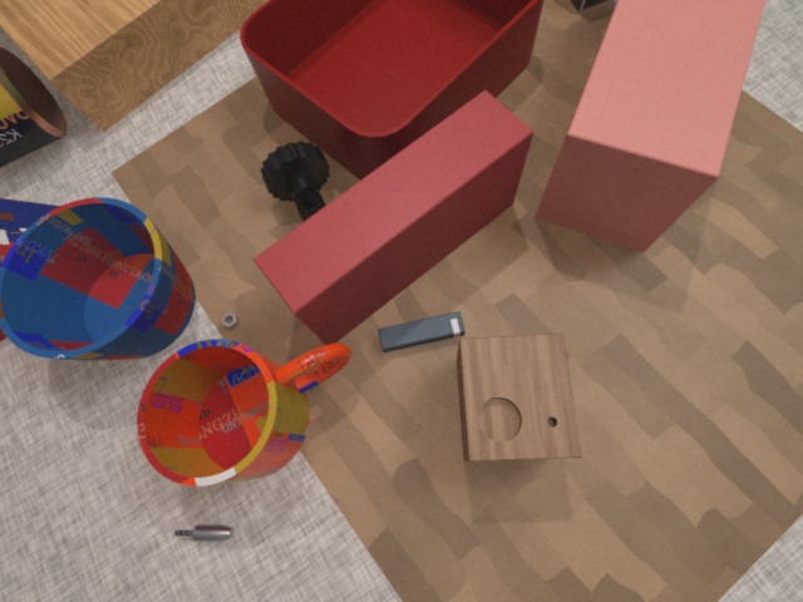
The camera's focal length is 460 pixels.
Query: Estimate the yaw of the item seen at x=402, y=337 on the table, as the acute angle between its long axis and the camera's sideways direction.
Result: Roughly 11 degrees
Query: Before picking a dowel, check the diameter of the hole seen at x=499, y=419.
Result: Roughly 2.2 cm
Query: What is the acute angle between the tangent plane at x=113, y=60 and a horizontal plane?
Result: Roughly 90 degrees
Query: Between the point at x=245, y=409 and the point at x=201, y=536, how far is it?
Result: Roughly 7.7 cm
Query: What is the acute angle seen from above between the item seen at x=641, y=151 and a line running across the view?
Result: Roughly 67 degrees
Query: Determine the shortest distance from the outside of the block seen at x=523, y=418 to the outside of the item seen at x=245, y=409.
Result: Roughly 6.5 cm
